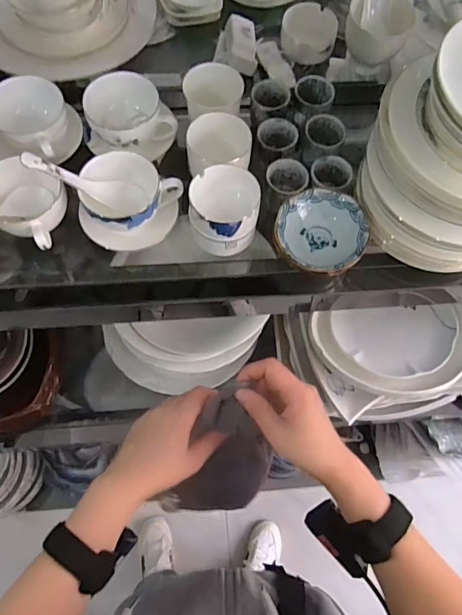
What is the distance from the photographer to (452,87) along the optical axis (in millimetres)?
393

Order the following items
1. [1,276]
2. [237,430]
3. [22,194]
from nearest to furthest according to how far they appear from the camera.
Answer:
[237,430] → [22,194] → [1,276]

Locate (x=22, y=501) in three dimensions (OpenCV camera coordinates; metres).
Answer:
(-0.542, 0.508, 1.092)

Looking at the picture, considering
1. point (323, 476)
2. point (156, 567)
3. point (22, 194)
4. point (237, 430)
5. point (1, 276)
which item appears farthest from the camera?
point (156, 567)

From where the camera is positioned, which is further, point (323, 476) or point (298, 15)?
point (298, 15)

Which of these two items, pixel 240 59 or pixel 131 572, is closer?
pixel 240 59

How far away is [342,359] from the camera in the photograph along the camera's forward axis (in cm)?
64.2

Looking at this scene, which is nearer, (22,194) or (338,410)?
(22,194)

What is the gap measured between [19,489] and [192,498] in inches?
33.38

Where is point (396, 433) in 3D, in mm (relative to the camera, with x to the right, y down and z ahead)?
(420, 322, 1068)

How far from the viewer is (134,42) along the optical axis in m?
0.66

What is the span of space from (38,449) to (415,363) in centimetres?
94.0

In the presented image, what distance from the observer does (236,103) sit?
0.54m

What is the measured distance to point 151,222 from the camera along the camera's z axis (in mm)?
521

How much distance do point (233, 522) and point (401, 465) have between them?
50.5 centimetres

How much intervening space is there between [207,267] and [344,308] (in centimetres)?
24.6

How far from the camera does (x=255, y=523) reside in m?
1.20

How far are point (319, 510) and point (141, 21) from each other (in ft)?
2.24

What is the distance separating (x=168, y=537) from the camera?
116.7cm

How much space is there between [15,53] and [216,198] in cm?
40.3

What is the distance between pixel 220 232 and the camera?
0.47m

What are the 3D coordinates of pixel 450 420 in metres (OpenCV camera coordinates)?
(0.512, 0.266, 0.982)

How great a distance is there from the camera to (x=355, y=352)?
2.141ft
